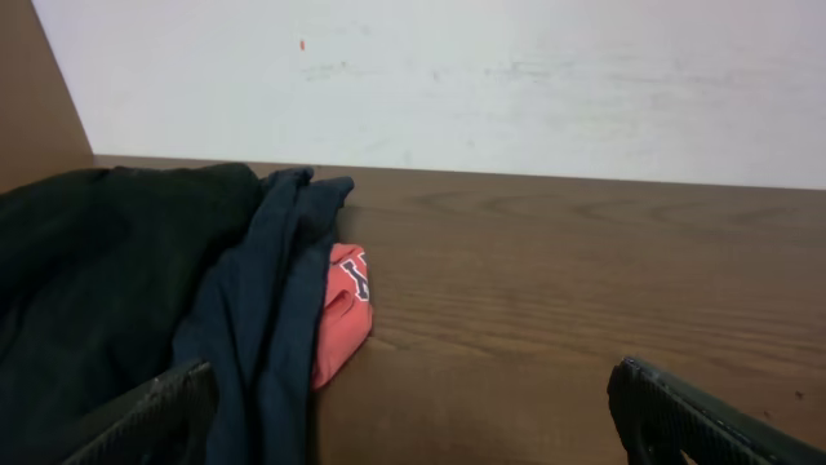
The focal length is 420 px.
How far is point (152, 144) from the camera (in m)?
0.632
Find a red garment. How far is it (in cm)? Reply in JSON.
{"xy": [345, 324], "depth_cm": 30.6}
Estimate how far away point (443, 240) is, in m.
0.456
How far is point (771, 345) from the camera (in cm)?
33.5
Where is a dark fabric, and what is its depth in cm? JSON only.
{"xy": [251, 323], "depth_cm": 24.3}
